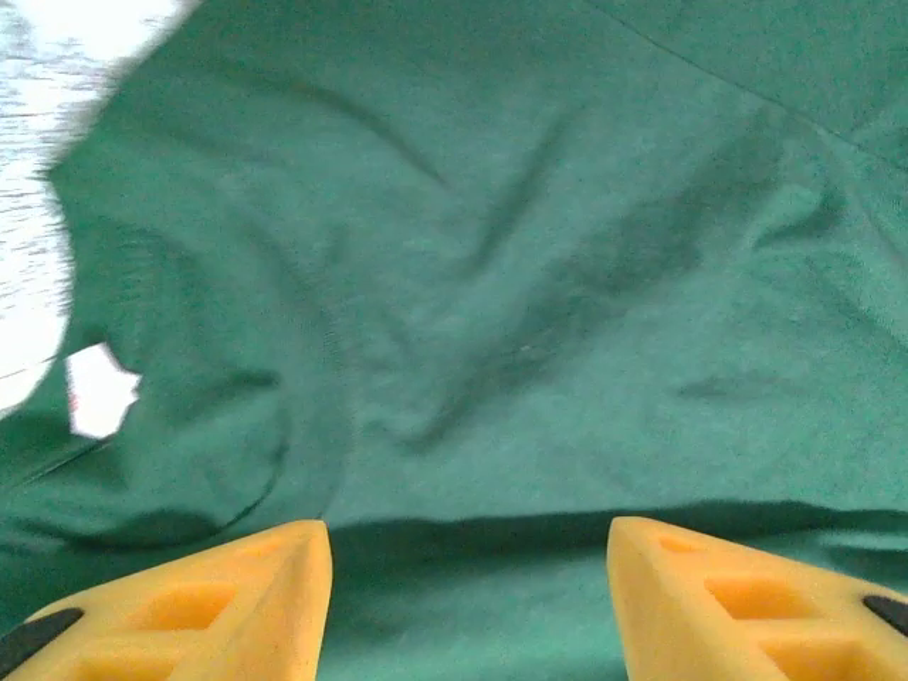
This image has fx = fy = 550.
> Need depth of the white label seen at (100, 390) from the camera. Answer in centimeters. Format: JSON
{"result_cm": 20.5}
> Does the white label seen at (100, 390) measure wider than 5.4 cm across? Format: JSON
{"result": false}
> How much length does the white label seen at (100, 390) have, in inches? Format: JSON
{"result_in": 1.4}
